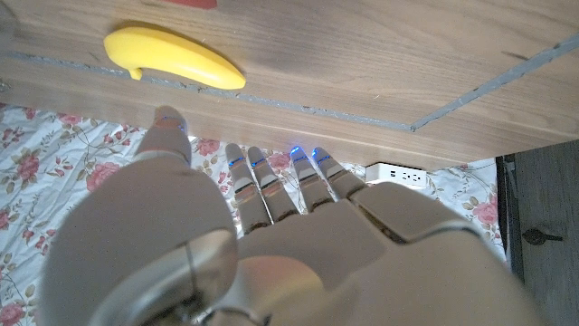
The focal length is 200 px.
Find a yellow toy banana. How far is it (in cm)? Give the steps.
Position in the image: (139, 46)
Endpoints: (105, 49), (231, 63)
Apparent size = √((231 - 105)² + (63 - 49)²) = 127 px
Physical size ≈ 13.5 cm
Distance from the camera = focal length × physical size / apparent size = 200 × 13.5 / 127 = 21.3 cm
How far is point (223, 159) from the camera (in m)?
0.547
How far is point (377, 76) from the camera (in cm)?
23.2
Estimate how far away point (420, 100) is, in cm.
26.3
